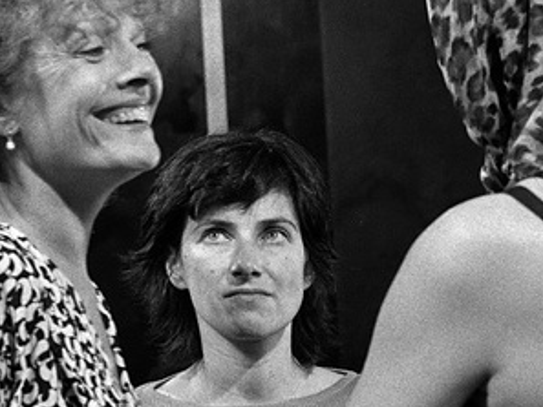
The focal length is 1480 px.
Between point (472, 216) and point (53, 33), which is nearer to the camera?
point (472, 216)

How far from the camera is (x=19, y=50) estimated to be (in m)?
1.49

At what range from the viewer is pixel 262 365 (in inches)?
83.5

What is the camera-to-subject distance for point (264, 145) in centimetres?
216

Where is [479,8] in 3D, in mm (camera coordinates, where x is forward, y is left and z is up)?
(1291, -179, 168)

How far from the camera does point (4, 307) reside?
130cm

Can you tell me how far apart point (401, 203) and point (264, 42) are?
0.65 m

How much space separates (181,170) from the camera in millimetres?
2159

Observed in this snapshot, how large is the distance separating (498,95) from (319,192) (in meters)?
0.89

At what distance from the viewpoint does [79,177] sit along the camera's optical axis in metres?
1.50

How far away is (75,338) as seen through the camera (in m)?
1.38

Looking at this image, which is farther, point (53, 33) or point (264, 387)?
point (264, 387)

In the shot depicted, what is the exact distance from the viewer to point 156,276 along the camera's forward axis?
222 centimetres

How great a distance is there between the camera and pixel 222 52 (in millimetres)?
4594

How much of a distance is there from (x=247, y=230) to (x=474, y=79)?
0.84 meters

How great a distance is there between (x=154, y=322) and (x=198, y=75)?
240 cm

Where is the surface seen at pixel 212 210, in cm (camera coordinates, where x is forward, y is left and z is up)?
(212, 8, -1)

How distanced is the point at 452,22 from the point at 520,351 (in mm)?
319

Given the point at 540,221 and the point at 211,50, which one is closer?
the point at 540,221

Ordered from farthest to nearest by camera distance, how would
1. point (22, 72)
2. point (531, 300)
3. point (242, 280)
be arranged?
point (242, 280) > point (22, 72) > point (531, 300)

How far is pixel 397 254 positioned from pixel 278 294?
94.0 inches

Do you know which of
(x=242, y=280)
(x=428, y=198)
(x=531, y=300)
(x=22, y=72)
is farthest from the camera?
(x=428, y=198)

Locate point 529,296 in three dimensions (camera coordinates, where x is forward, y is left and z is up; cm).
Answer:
(115, -20, -7)
